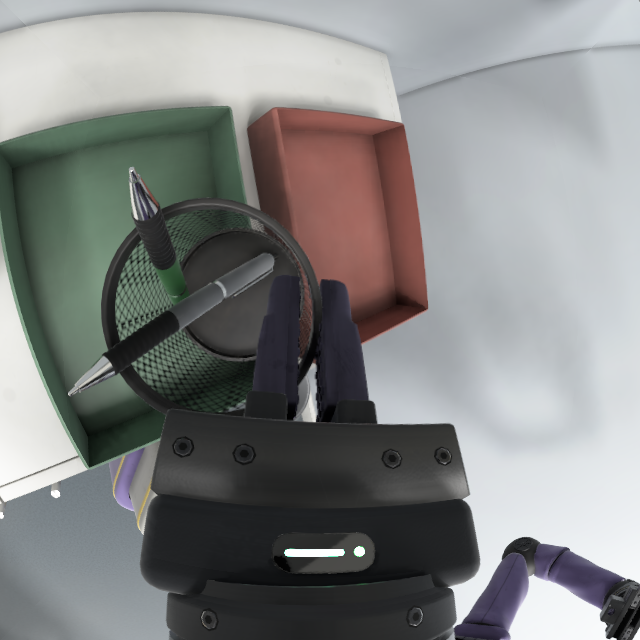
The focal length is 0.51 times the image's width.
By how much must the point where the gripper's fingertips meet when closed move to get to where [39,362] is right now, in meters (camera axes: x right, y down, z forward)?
(-0.196, 0.041, 0.043)

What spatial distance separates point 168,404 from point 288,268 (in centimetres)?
11.5

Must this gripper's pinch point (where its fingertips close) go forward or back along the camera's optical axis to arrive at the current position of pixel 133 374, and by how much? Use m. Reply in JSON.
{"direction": "back", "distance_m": 0.020}

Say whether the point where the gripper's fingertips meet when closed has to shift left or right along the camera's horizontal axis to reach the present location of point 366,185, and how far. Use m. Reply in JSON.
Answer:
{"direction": "right", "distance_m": 0.067}

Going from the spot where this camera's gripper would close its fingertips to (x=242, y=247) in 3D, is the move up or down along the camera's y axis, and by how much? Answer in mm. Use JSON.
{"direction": "up", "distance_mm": 34}

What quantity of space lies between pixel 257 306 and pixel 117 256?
10.9 centimetres

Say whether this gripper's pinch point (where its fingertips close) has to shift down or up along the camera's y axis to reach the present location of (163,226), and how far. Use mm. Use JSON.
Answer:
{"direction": "up", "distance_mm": 18}

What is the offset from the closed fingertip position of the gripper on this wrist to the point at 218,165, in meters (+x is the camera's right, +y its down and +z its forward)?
(-0.090, -0.134, 0.145)

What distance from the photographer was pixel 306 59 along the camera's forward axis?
0.327 m

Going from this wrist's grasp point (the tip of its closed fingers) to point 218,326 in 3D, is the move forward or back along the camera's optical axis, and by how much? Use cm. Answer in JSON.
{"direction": "forward", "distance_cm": 7.1}

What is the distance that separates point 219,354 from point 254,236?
7.7cm

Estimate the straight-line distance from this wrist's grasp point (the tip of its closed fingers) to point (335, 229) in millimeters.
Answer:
280

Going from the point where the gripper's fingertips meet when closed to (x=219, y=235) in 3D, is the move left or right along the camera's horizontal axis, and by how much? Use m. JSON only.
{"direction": "left", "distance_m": 0.057}

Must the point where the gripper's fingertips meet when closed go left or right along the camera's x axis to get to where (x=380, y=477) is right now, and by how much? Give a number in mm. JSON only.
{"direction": "right", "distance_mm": 18}

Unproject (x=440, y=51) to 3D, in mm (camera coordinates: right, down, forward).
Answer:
(204, -454, 397)

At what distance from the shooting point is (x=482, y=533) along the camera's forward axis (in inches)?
32.13

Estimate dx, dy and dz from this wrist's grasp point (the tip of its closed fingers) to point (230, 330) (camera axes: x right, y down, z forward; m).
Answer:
(-0.052, 0.017, 0.072)

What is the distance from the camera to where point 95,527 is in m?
0.919

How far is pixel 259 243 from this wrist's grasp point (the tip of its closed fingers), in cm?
8.2

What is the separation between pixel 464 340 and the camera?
720 millimetres
